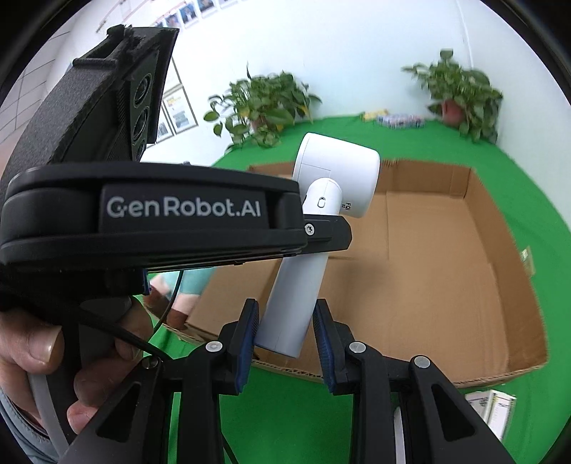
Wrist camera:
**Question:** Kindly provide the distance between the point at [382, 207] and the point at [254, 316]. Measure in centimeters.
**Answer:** 33.1

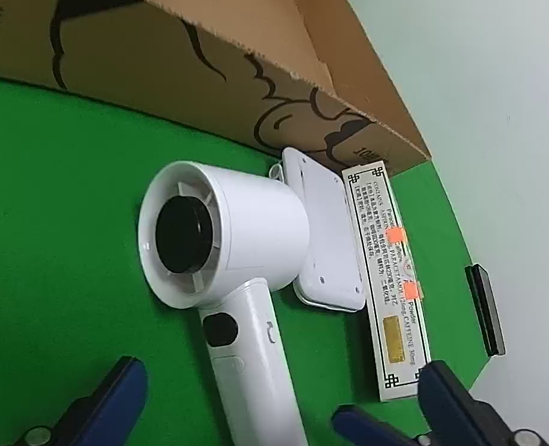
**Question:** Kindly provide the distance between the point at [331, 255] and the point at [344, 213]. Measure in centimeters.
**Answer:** 4.4

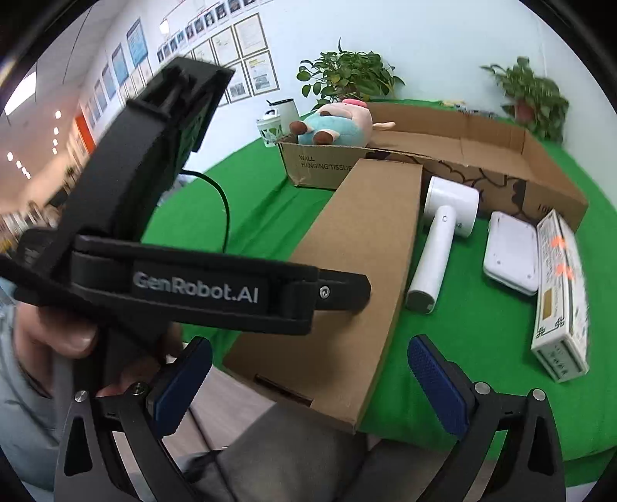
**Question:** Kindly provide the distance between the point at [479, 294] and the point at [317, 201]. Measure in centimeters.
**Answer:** 24.5

